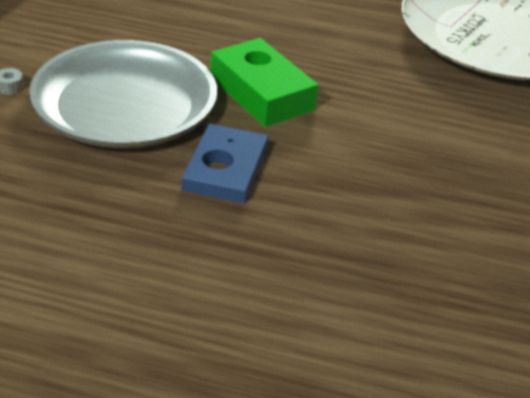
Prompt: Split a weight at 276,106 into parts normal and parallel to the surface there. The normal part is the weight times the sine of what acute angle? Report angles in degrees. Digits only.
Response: 0

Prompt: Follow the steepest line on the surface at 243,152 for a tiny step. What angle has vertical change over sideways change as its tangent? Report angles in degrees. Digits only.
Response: 0

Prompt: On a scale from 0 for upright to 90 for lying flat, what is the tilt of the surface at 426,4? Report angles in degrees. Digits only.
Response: 66

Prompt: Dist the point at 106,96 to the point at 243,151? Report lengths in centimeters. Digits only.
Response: 14

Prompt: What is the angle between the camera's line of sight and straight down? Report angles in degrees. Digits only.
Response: 51

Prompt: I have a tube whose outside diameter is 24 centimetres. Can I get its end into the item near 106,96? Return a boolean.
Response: false

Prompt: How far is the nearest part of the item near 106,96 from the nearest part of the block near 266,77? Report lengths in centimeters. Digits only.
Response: 1

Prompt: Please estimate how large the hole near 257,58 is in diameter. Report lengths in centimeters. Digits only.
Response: 2

